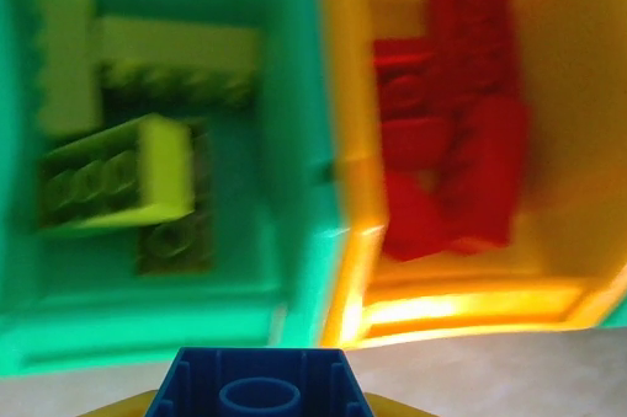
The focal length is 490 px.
Determine whether the red lego near (481,175) is wider than 2.4 inches.

No.

How long is the red lego near (481,175) in actual size (inches)?

3 inches.

What distance separates the red lego near (481,175) from the camera (inches)?

8 inches.

